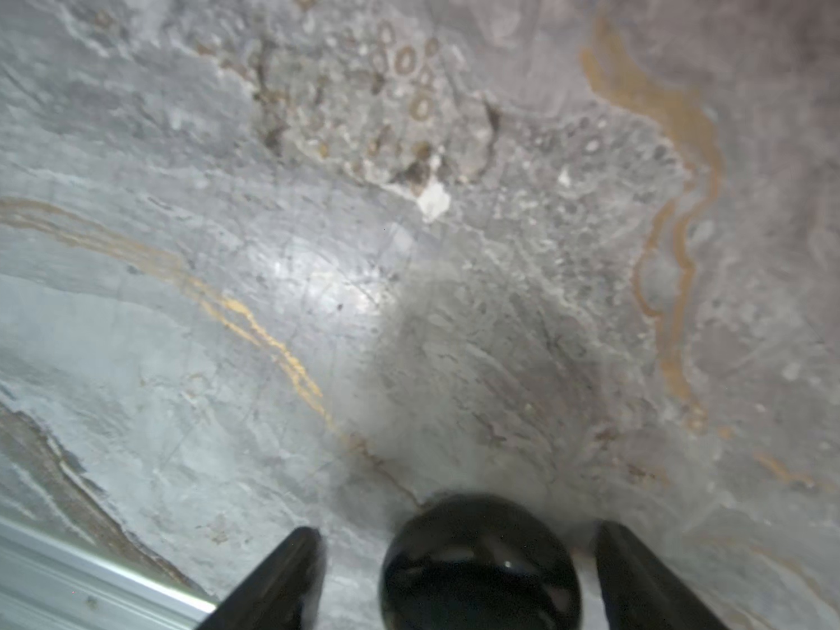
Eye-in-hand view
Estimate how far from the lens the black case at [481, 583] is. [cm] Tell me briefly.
The depth of the black case at [481, 583] is 8.7 cm.
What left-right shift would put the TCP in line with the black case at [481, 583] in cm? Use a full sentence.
The left-right offset of the black case at [481, 583] with respect to the end effector is 0.4 cm to the right.
